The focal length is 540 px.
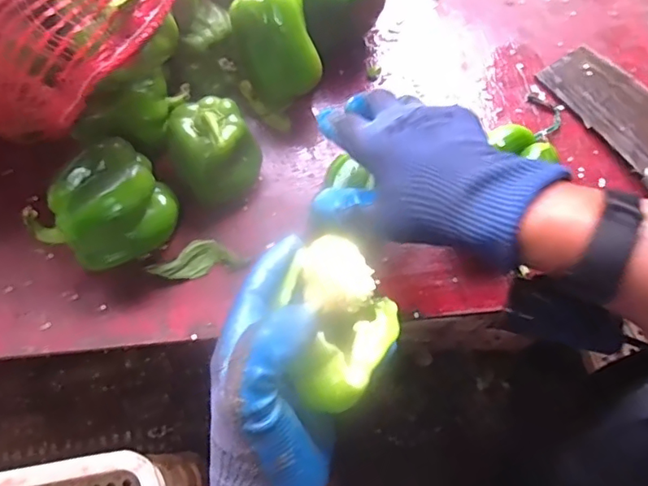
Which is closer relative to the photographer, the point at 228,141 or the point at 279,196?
the point at 228,141

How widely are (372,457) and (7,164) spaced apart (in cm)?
56.3

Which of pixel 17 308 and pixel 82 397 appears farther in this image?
pixel 82 397

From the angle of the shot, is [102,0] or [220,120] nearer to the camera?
[102,0]

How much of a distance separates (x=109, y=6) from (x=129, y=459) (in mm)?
375

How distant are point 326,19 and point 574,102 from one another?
9.93 inches

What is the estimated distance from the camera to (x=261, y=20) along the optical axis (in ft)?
1.49

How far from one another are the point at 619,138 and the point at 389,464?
1.626 feet

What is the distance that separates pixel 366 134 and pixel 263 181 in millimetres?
175

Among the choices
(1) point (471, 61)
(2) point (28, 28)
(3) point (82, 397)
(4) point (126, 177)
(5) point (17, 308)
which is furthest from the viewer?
(3) point (82, 397)

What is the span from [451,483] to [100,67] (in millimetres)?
656

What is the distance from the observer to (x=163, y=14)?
0.36 metres

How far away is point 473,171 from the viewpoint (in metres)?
0.34

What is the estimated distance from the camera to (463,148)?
13.44 inches

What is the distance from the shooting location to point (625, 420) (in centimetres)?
47.9

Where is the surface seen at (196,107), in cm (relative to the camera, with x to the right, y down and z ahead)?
(-10.9, -11.6, 46.2)

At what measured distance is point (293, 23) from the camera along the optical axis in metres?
0.46

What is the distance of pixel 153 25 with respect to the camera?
36.1 centimetres

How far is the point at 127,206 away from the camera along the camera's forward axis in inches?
16.55

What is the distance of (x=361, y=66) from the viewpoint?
1.810ft

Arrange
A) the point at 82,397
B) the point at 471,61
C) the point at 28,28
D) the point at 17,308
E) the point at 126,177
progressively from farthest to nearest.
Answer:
the point at 82,397 → the point at 471,61 → the point at 17,308 → the point at 126,177 → the point at 28,28

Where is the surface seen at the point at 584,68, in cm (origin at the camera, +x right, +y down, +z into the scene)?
(26.1, -17.5, 54.1)

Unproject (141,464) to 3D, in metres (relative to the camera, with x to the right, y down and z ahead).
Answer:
(-0.163, 0.199, 0.485)
